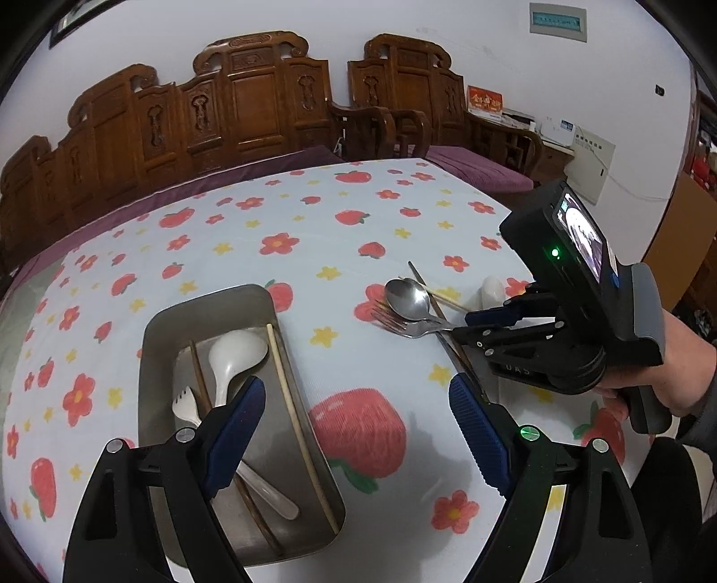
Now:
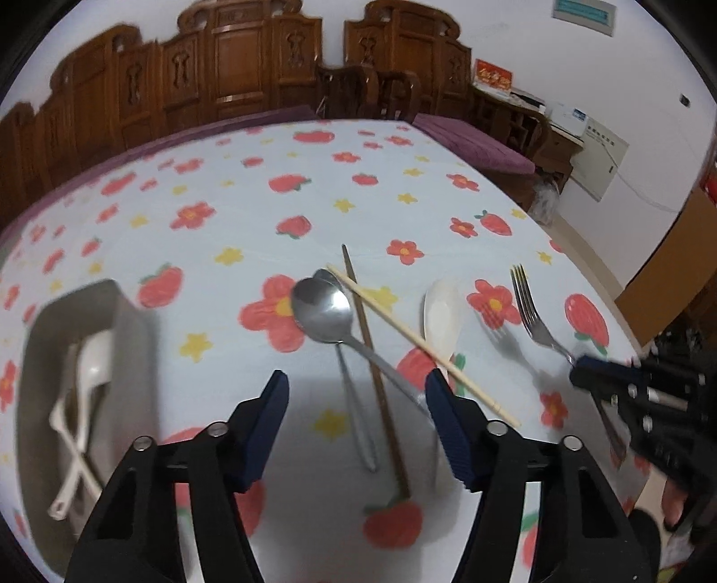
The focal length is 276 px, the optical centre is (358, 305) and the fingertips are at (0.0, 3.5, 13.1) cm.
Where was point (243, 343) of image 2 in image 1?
[363, 331]
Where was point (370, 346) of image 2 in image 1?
[450, 325]
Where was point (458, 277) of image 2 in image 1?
[497, 277]
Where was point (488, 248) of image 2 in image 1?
[511, 256]
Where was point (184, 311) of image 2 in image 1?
[303, 313]
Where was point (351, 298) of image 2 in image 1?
[427, 295]
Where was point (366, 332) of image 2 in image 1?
[445, 316]
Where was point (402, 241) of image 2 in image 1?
[451, 256]
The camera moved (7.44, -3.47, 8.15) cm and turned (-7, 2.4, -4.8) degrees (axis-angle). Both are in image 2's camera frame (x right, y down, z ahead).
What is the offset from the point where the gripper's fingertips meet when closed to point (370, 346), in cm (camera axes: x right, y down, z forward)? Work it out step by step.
Same point in image 1: (450, 325)
Lens distortion: too large to triangulate
Depth by eye ≈ 19.2 cm
Right of the camera = (x − centre x) × depth / focal length = (370 − 358) × 19.2 / 276 = 0.8 cm
Down from the camera = (y − centre y) × depth / focal length = (346 − 305) × 19.2 / 276 = 2.9 cm
From the fingertips = (right, down, depth) − fingertips = (0.8, 2.9, 19.2) − (0.0, 3.5, 13.1) = (0.8, -0.6, 6.1) cm
Would the fingertips close on that exact spot? no
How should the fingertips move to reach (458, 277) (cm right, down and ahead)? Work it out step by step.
Same point in image 1: (497, 277)
Lens distortion: too large to triangulate
Depth by eye ≈ 24.5 cm
Right of the camera ≈ 9.4 cm
Down from the camera ≈ -2.6 cm
From the fingertips = (right, down, depth) − fingertips = (9.4, -2.6, 24.5) − (0.0, 3.5, 13.1) = (9.4, -6.1, 11.4) cm
Would the fingertips close on that exact spot? no
